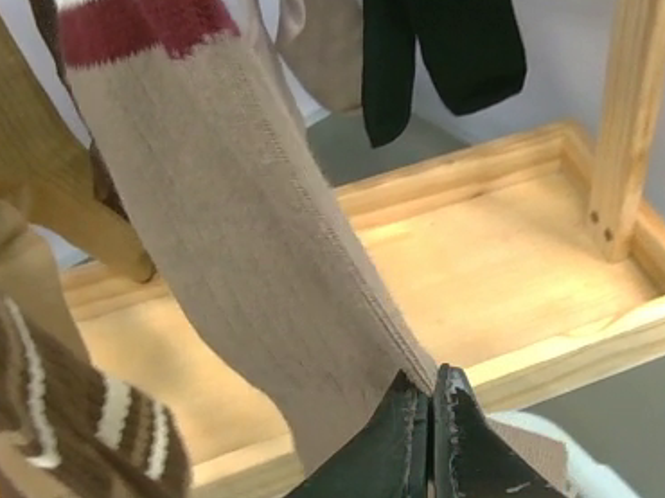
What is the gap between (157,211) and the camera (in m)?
0.14

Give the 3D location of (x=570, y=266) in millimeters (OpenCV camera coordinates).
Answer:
(198, 15, 567)

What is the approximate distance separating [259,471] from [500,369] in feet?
0.56

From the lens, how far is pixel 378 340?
131 mm

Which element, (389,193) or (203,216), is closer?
(203,216)

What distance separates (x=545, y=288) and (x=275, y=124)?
47.9 cm

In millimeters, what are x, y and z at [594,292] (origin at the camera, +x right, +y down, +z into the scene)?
(210, 34, 543)

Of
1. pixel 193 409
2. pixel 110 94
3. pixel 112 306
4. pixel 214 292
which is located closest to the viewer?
pixel 110 94

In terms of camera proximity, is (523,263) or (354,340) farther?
(523,263)

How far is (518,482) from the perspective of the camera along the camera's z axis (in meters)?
0.08

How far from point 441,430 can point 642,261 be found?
497mm

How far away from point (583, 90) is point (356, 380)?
1.776 feet

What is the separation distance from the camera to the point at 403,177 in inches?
24.54

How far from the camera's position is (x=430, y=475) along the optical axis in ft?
0.30

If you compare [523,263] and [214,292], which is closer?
[214,292]

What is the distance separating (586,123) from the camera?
2.051 feet

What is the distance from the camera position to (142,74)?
0.406 ft

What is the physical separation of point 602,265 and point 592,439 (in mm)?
163

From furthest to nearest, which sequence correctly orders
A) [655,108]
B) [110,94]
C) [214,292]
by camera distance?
1. [655,108]
2. [214,292]
3. [110,94]

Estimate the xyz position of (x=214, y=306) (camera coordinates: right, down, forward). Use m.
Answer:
(-0.025, 0.013, 0.158)

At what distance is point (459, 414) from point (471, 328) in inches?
17.32

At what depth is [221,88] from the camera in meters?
0.12

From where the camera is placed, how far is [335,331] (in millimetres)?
139
